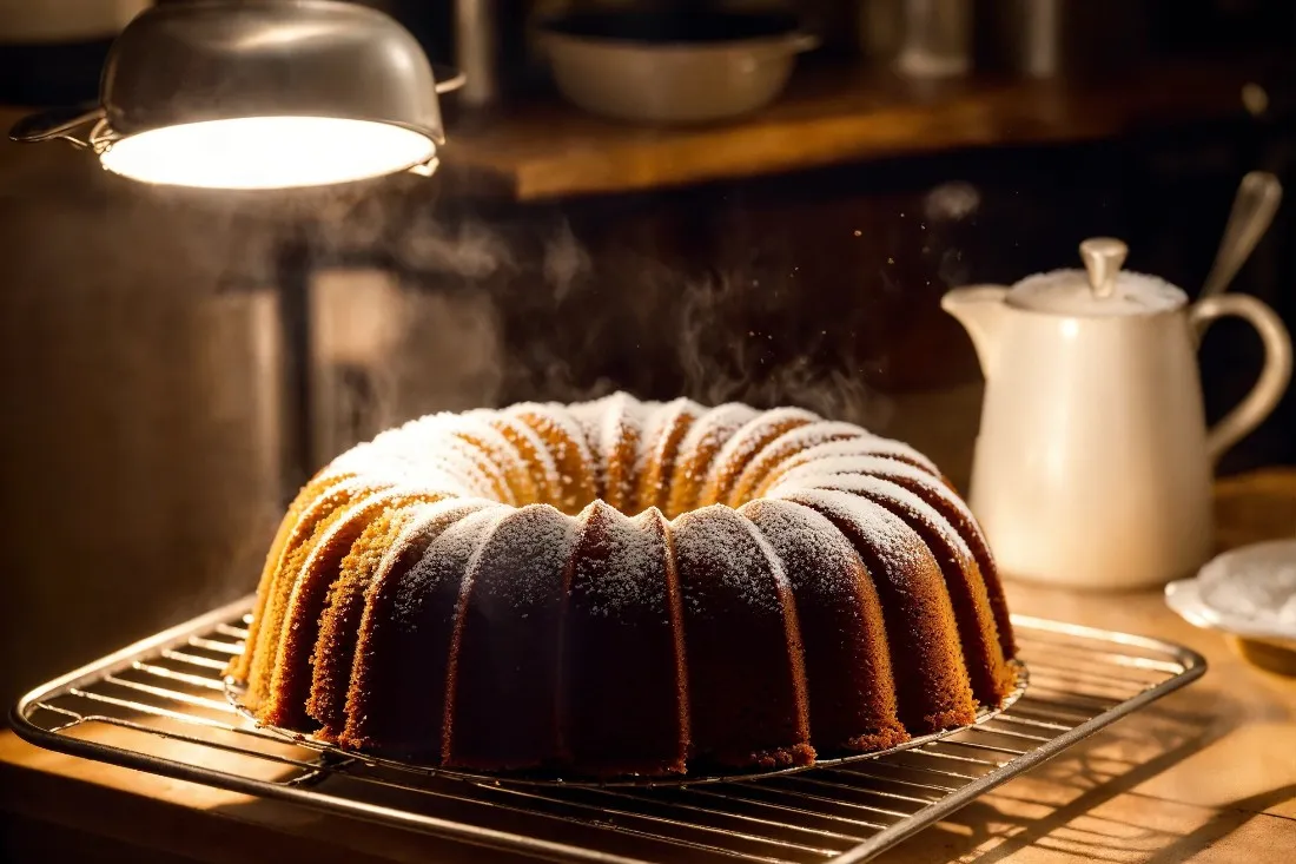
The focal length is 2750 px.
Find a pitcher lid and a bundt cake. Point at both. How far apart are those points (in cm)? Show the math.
Pitcher lid: pixel (1097, 287), depth ≈ 109.0 cm
Bundt cake: pixel (625, 594), depth ≈ 88.2 cm
Difference in the image plane ≈ 21.5 cm
Depth difference = 109.0 − 88.2 = 20.8 cm
Straight-line distance = √(difference in the image plane² + depth difference²) = √(21.5² + 20.8²) = 29.9 cm
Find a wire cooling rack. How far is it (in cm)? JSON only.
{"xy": [573, 819], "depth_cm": 84.8}
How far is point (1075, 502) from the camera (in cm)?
109.0
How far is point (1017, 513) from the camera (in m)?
1.11
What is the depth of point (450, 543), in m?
0.90
